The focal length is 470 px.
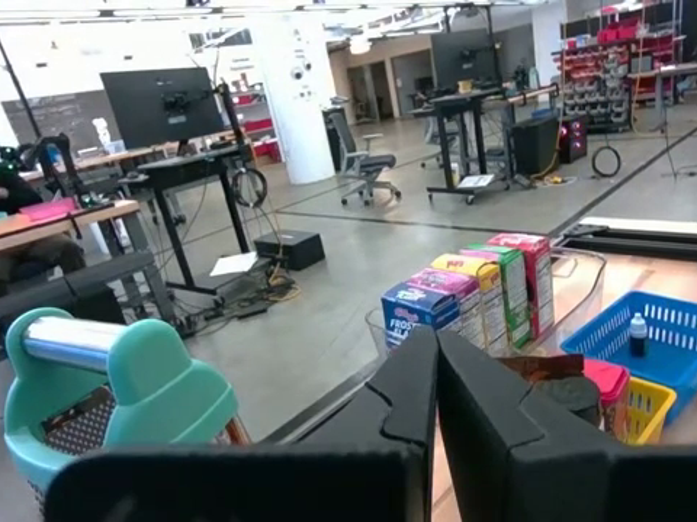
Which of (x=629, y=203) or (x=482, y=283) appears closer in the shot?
(x=482, y=283)

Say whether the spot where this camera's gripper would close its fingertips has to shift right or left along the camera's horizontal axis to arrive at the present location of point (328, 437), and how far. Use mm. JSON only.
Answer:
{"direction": "left", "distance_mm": 23}

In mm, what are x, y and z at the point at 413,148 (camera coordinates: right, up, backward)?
(666, 1144, -4762)

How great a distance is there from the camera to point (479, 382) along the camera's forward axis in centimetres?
7.6

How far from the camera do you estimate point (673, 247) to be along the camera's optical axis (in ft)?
2.128

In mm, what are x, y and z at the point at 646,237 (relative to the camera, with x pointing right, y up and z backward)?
(487, 39, -723)

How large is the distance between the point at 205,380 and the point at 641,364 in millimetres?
436

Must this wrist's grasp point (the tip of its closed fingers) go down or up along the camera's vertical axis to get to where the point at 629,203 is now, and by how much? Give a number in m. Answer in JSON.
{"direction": "up", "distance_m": 0.390}

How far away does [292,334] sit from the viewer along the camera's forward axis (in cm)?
223.9

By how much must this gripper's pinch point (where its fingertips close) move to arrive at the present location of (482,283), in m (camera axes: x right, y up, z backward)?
(0.122, -0.004, -0.378)

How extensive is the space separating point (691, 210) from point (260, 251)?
2.607 meters

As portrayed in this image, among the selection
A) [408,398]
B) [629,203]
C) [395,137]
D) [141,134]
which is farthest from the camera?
[395,137]

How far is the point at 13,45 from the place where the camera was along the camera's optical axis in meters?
3.497

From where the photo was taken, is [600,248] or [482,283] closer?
[482,283]

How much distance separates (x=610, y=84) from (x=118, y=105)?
13.087ft

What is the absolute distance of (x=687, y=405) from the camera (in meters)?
0.388

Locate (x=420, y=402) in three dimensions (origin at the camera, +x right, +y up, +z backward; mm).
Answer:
(11, -21, -69)

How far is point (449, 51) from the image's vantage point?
11.171ft

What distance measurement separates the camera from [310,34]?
435.7 centimetres

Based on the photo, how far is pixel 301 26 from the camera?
14.160 feet

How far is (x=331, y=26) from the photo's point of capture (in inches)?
177.09

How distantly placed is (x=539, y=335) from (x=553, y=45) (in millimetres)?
4491

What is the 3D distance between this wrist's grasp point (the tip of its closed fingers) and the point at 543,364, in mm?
260

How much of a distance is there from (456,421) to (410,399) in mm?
17

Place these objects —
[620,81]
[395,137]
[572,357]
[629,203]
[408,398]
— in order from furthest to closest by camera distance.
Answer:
[395,137], [620,81], [629,203], [572,357], [408,398]

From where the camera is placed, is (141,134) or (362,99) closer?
(141,134)

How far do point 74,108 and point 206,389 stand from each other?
13.629 ft
